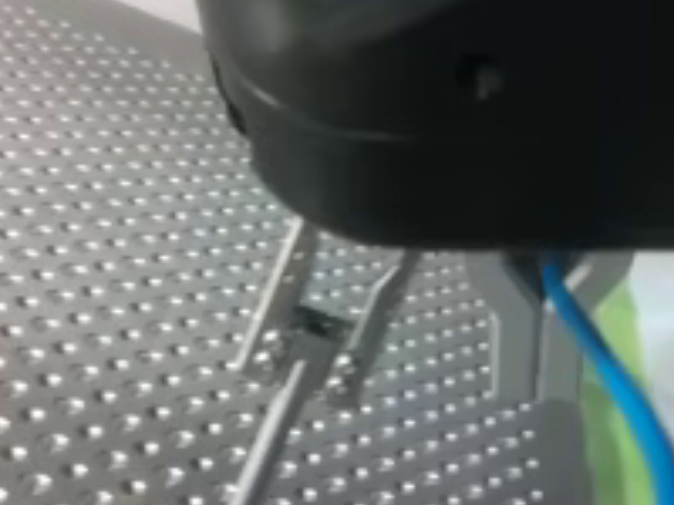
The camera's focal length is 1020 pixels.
Query: Estimate depth: the thin clip post at pixel [308, 351]. Use millimetres. Format: JSON
Result: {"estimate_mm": 257}
Query: Estimate depth: pixel [146, 277]. Use millimetres. Format: JSON
Result: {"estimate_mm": 462}
Query: Estimate depth: pixel [119, 274]. Use millimetres. Format: JSON
Result: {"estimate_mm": 457}
Query: Estimate depth: pixel [547, 415]. Use millimetres. Format: JSON
Result: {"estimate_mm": 482}
Query: Estimate depth: pixel [433, 442]. Use millimetres. Format: JSON
Result: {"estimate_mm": 435}
Query: Estimate depth: pixel [89, 348]. Use millimetres. Format: JSON
Result: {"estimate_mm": 410}
